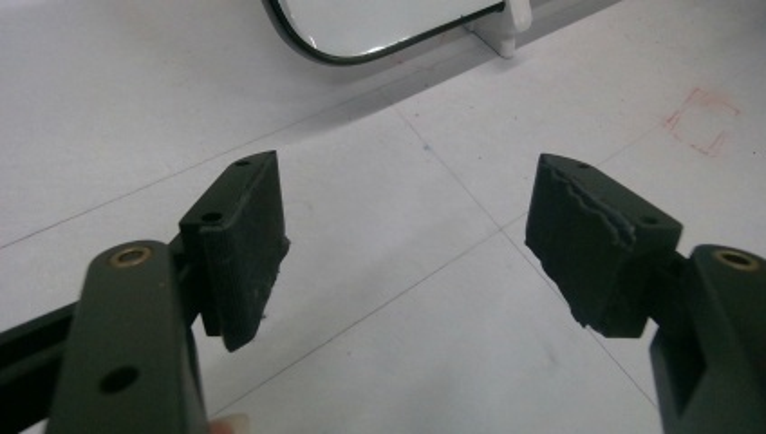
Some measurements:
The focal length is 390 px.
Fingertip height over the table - 4.9 centimetres
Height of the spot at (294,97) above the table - 0.0 centimetres
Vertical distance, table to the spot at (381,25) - 3.4 centimetres
